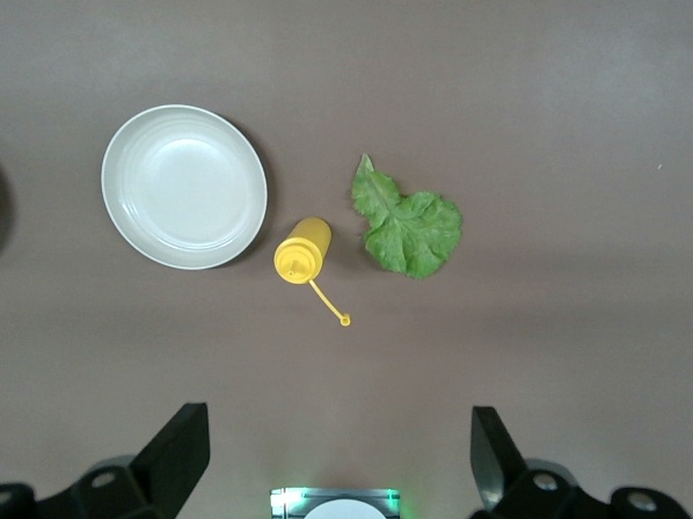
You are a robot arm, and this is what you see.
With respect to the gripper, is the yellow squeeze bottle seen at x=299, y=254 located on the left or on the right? Left.
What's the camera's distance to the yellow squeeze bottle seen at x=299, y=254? About 43.0 cm.
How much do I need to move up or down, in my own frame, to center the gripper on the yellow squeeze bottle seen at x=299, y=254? Up by 2.8 cm.
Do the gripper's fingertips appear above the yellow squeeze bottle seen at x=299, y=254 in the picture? No.
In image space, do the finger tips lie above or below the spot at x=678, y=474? Above.
